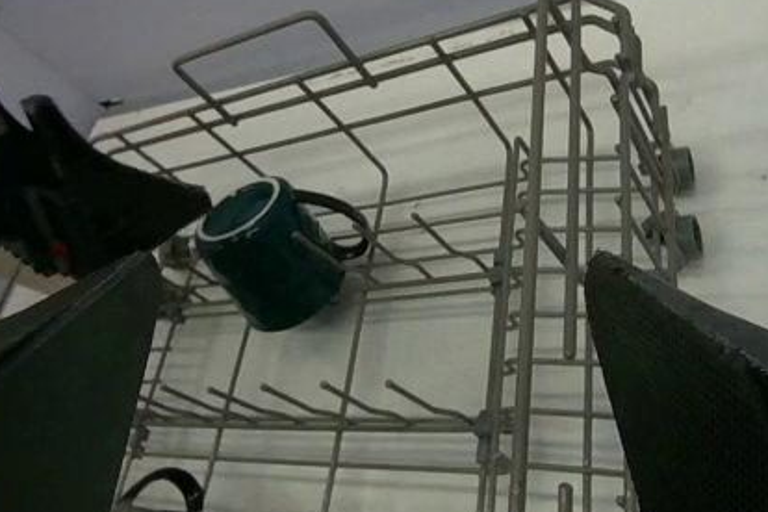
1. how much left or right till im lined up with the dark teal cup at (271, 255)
left: 2.8 in
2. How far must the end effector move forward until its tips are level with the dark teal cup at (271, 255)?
7.8 in
